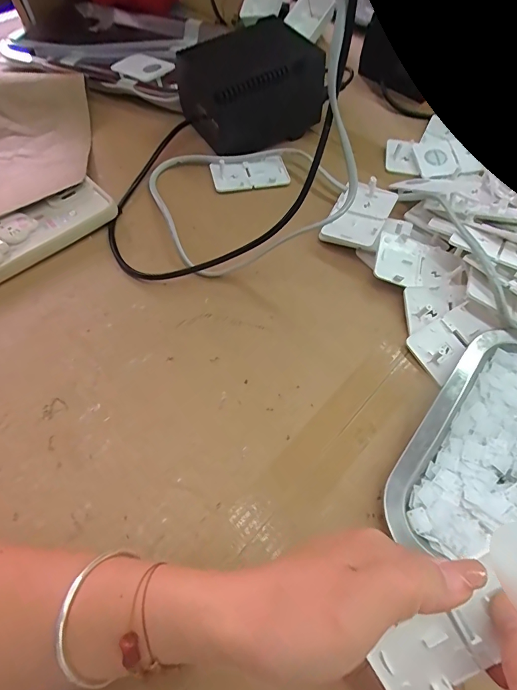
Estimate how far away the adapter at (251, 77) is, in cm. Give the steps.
Edge pixels: (177, 85), (324, 85)
True size ~ 17.3 cm
Size in the image = 324 - 177 = 147 px
Focal length ~ 400 px
Depth = focal length * true size / size in the image = 400 * 17.3 / 147 = 47.1 cm
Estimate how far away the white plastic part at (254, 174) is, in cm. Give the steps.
Edge pixels: (212, 179), (286, 170)
True size ~ 8.6 cm
Size in the image = sqrt((286 - 212)**2 + (179 - 170)**2) = 75 px
Depth = focal length * true size / size in the image = 400 * 8.6 / 75 = 45.9 cm
